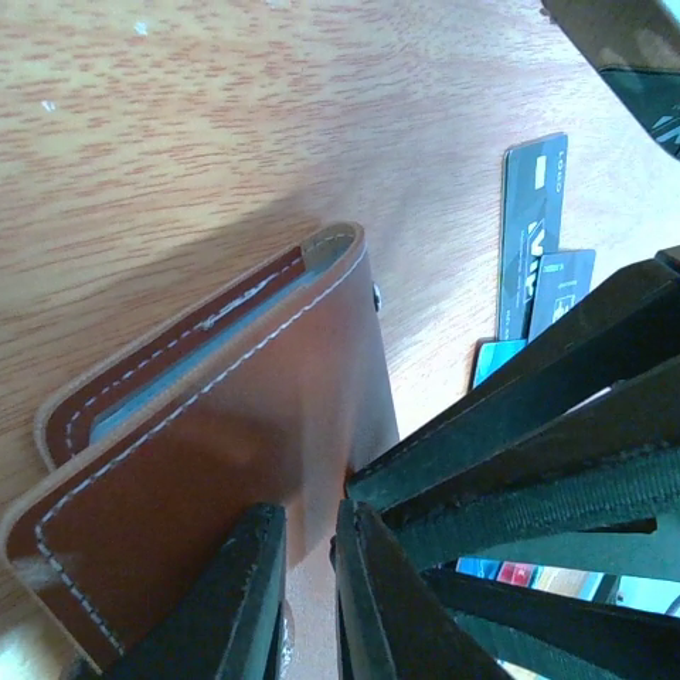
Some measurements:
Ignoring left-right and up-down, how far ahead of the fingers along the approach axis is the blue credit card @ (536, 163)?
About 12.7 centimeters.

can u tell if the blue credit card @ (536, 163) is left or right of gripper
Right.

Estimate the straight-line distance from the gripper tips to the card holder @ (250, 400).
About 2.6 centimeters.

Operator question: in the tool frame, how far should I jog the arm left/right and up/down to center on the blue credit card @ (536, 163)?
Right: 7.6 centimeters, up: 4.2 centimeters.

